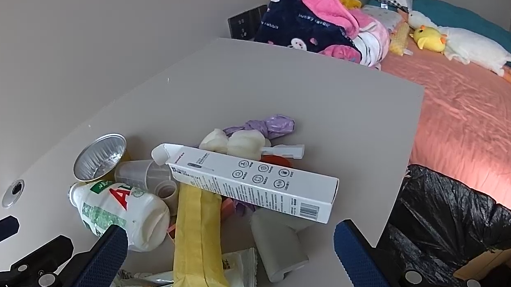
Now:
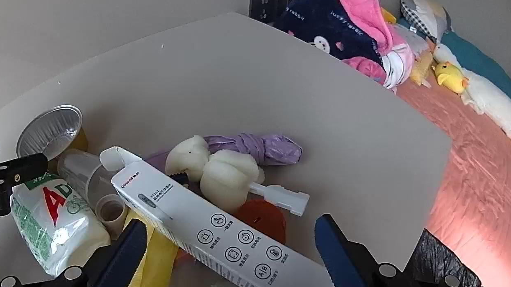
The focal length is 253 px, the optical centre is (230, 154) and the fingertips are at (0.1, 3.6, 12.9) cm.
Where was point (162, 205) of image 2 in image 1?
[205, 165]
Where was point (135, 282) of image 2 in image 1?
[195, 222]
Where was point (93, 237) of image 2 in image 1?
[159, 208]
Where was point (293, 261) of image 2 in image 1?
[297, 174]
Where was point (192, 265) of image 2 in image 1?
[235, 216]
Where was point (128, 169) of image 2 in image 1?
[175, 154]
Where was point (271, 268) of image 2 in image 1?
[284, 181]
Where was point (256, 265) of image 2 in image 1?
[274, 181]
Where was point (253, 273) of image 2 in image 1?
[273, 186]
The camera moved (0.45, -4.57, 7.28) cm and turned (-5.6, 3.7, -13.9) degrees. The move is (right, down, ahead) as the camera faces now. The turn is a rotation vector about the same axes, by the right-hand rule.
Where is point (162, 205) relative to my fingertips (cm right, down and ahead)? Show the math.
Match in image 1: (205, 165)
Lens distortion: small
Without the rotation = (205, 165) rotated by (5.6, -3.7, 13.9) degrees = (190, 132)
Disparity in y = 132 - 205 = -73 px
Pixels from centre = 132 - 154 = -22 px
Depth = (focal length * move down - pixels from centre * move ahead) / disparity = (253 * (-4.57) - (-22) * 7.28) / (-73) = (-1156.21 - (-160.16)) / (-73) = -996.05 / (-73) = 13.6 cm
Right of the camera ≈ -3.8 cm
Down from the camera ≈ 2.9 cm
From the fingertips = (right, down, depth) - fingertips = (-3.8, 2.9, 13.6) - (0.1, 3.6, 12.9) = (-3.9, -0.7, 0.7) cm
If I closed now, would that point be between the fingertips? maybe
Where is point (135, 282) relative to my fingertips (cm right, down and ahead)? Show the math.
Match in image 1: (195, 222)
Lens distortion: too large to triangulate
Depth by eye ≈ 12.0 cm
Right of the camera ≈ -5.3 cm
Down from the camera ≈ 7.1 cm
From the fingertips = (right, down, depth) - fingertips = (-5.3, 7.1, 12.0) - (0.1, 3.6, 12.9) = (-5.4, 3.5, -0.9) cm
If I closed now, would that point be between the fingertips? no
